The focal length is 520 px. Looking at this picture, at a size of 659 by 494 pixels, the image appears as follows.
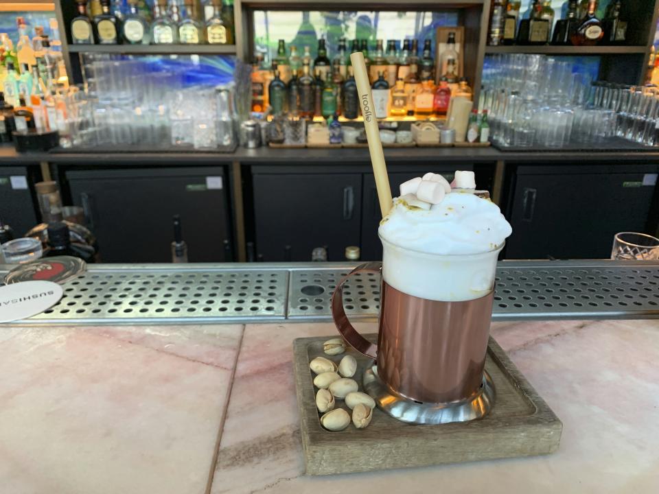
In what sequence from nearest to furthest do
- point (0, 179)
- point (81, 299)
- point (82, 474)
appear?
point (82, 474), point (81, 299), point (0, 179)

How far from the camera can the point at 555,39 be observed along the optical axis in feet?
10.6

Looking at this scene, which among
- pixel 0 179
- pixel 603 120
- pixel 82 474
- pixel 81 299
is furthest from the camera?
pixel 603 120

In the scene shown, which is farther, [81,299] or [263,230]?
[263,230]

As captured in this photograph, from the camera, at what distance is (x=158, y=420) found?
2.13 feet

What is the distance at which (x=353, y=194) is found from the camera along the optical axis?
2.75 meters

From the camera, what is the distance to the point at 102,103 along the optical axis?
9.45 feet

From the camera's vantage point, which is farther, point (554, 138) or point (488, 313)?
point (554, 138)

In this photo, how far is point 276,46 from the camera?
3.27m

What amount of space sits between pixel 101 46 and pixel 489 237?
9.85 feet

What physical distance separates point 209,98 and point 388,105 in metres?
1.07

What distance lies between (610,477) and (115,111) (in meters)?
2.96

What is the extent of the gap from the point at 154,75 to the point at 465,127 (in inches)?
70.4

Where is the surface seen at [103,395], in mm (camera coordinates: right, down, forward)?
(-301, 198, 697)

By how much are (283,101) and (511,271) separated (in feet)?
7.77

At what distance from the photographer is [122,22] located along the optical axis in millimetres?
2994

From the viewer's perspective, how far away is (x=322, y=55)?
3.19m

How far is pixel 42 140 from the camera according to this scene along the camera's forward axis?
2.68m

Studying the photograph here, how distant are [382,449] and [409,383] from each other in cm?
9

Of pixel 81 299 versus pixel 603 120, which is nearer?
pixel 81 299

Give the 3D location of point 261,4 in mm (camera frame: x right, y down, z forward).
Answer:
(-380, -1364, 2939)

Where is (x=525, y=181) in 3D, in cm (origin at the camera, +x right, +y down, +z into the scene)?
(104, -35, 276)

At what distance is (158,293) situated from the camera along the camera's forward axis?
3.24 feet
